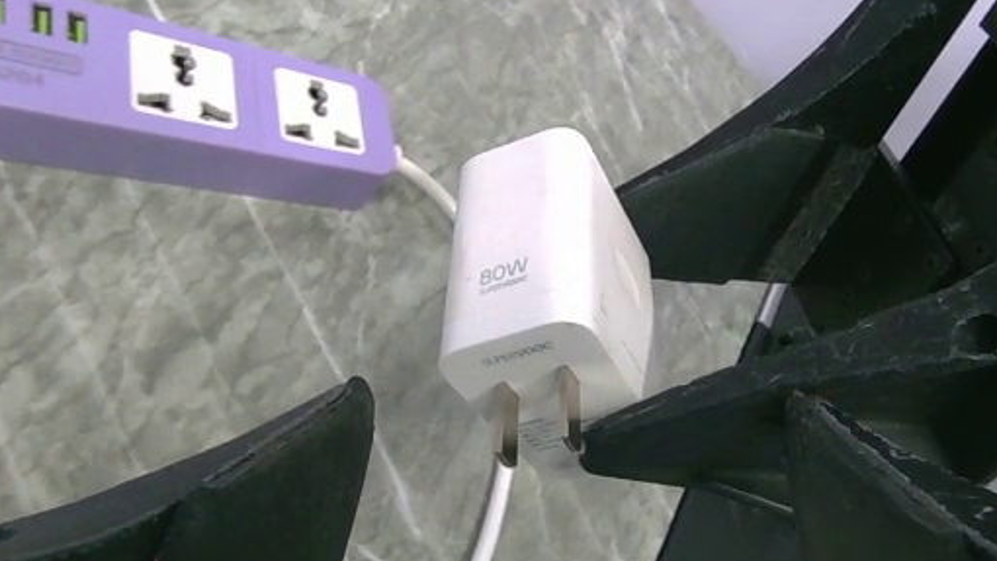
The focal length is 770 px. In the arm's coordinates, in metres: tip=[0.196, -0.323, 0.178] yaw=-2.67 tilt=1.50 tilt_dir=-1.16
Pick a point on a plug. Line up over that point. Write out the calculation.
Plug: pixel (550, 270)
Spot straight below the gripper: (574, 404)
Gap right in the image ≈ -0.018 m
Gap up in the image ≈ 0.016 m
Image right, in the arm's axes = (cos(yaw), sin(yaw)) = (cos(-2.67), sin(-2.67)) = (-0.891, -0.454)
Image up, in the arm's axes = (-sin(yaw), cos(yaw)) = (0.454, -0.891)
Move = gap right × image right + gap up × image up = -0.018 × (-0.891, -0.454) + 0.016 × (0.454, -0.891) = (0.023, -0.006) m
Goal = tip + move = (0.196, -0.323) + (0.023, -0.006) = (0.219, -0.329) m
Length of the move = √(0.023² + (-0.006)²) = 0.024 m
Lined up before moving (within 0.02 m)? 0.024 ≥ 0.02, so no
